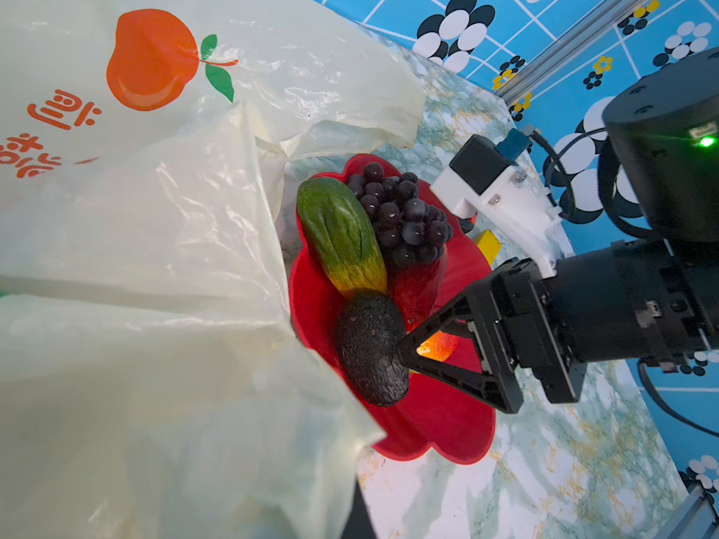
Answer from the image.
1. Is the green fruit at pixel column 332, row 214 small enough across to fit between gripper fingers set to 24 mm? Reply YES or NO.
NO
2. On the screen, to get to the dark round fruit at pixel column 375, row 173, which vertical direction does the red flower-shaped plate at pixel column 437, row 418 need to take?
up
3. Starting at the green fruit at pixel column 332, row 214 in the picture, would you move down or up to reach the red flower-shaped plate at pixel column 437, row 418?
down
